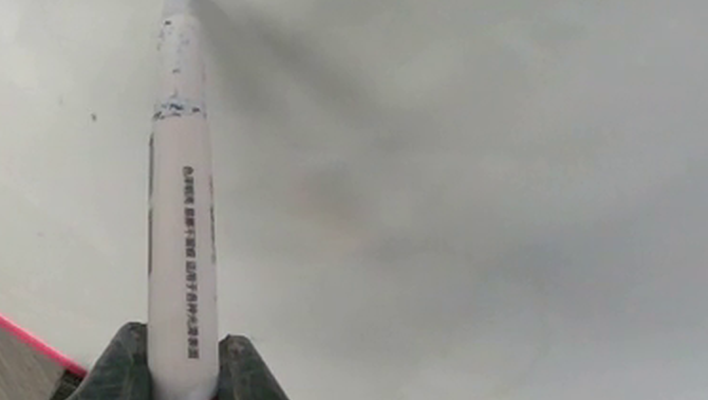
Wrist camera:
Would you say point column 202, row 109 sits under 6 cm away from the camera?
no
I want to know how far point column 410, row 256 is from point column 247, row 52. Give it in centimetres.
About 6.1 cm apart.
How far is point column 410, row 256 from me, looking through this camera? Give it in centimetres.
Around 19.2 cm.
